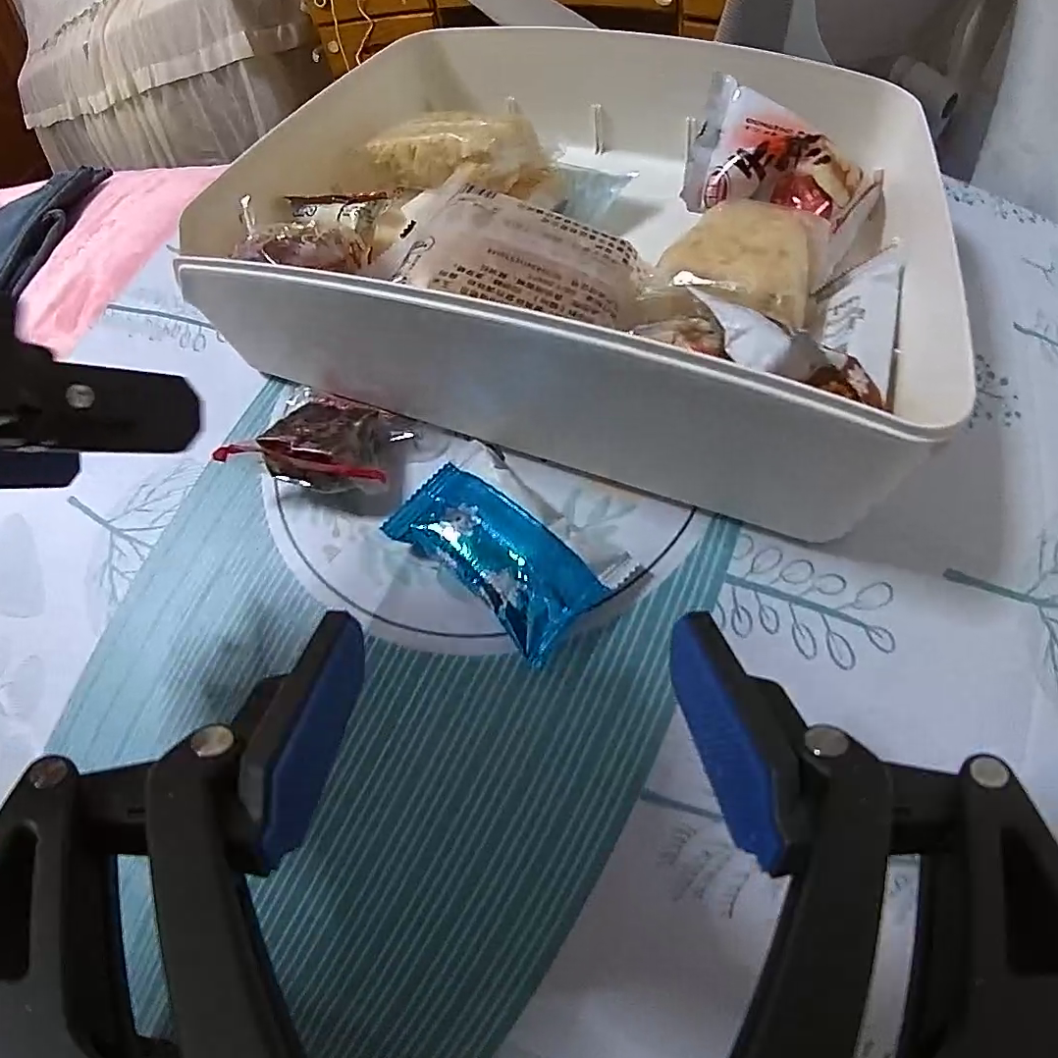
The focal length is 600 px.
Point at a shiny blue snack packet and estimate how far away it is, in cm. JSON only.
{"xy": [505, 556], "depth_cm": 20.0}
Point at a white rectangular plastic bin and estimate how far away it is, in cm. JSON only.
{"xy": [789, 458], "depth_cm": 16.0}
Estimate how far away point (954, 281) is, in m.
0.151
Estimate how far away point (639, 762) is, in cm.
17.5
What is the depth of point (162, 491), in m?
0.259
